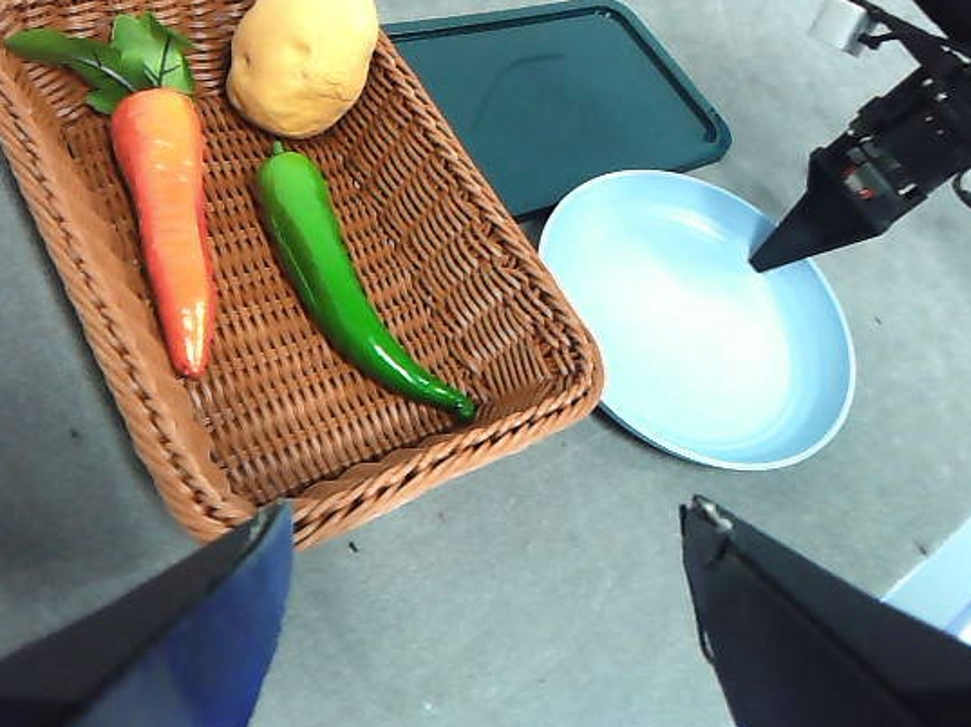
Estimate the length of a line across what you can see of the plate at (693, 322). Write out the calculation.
True size ~ 19.6 cm
Edge pixels: (647, 171), (766, 470)
Size in pixels = sqrt((766 - 647)**2 + (470 - 171)**2) = 322 px
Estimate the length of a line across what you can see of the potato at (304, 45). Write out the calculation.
True size ~ 6.6 cm
Edge pixels: (237, 26), (369, 64)
Size in pixels = sqrt((369 - 237)**2 + (64 - 26)**2) = 137 px
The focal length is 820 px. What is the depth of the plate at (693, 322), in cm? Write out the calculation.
Depth = focal length * true size / size in pixels = 820 * 19.6 / 322 = 49.9 cm
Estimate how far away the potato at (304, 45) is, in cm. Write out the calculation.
Depth = focal length * true size / size in pixels = 820 * 6.6 / 137 = 39.5 cm
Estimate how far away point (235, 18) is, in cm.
43.7
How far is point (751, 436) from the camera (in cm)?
45.7
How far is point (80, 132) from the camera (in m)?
0.405
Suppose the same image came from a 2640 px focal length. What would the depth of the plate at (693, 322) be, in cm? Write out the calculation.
Depth = focal length * true size / size in pixels = 2640 * 19.6 / 322 = 160.7 cm
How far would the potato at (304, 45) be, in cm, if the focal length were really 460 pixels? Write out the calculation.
Depth = focal length * true size / size in pixels = 460 * 6.6 / 137 = 22.2 cm
